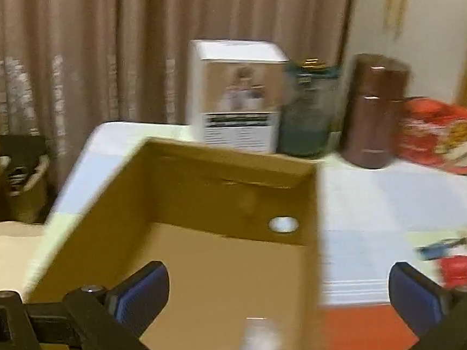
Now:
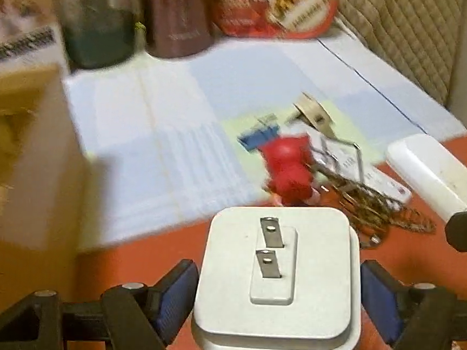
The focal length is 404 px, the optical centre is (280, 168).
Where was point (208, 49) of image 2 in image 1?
[389, 166]
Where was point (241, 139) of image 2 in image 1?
[421, 249]
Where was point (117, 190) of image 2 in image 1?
[327, 267]
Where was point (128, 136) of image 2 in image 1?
[332, 225]
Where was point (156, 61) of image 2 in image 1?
[348, 166]
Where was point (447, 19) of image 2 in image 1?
out of view
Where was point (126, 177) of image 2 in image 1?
[334, 258]
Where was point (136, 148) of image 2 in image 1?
[339, 237]
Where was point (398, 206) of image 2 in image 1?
out of view
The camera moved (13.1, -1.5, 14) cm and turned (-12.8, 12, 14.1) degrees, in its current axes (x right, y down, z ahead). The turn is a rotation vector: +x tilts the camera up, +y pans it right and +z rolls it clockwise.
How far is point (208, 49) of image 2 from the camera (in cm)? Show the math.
Same point in image 1: (389, 166)
Lens distortion: too large to triangulate
Estimated depth ≈ 61.2 cm
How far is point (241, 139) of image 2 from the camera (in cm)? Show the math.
Same point in image 1: (421, 249)
Lens distortion: too large to triangulate
Estimated depth ≈ 43.3 cm
